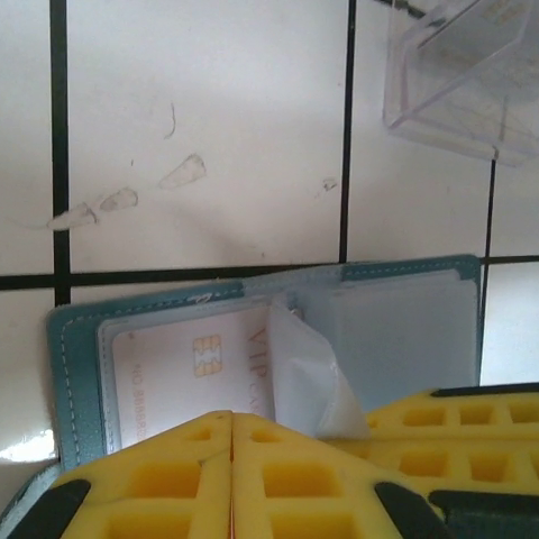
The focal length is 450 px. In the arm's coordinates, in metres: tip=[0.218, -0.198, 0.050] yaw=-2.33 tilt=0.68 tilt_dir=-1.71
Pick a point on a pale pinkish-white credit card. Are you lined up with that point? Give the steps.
Pale pinkish-white credit card: at (171, 364)
Going straight down, the gripper lands at: (155, 382)
Offset right in the picture ≈ 0.005 m
Offset up in the picture ≈ 0.005 m
Picture right, in the arm's axes = (cos(yaw), sin(yaw)) = (cos(-2.33), sin(-2.33)) = (-0.688, -0.725)
Picture up, in the arm's axes = (-sin(yaw), cos(yaw)) = (0.725, -0.688)
Move = offset right × picture right + offset up × picture up = 0.005 × (-0.688, -0.725) + 0.005 × (0.725, -0.688) = (0.000, -0.007) m
Goal = tip + move = (0.218, -0.198) + (0.000, -0.007) = (0.218, -0.205) m
Distance to move = √(0.000² + (-0.007)²) = 0.007 m
Lined up (within 0.02 m)? 0.007 < 0.02, so yes
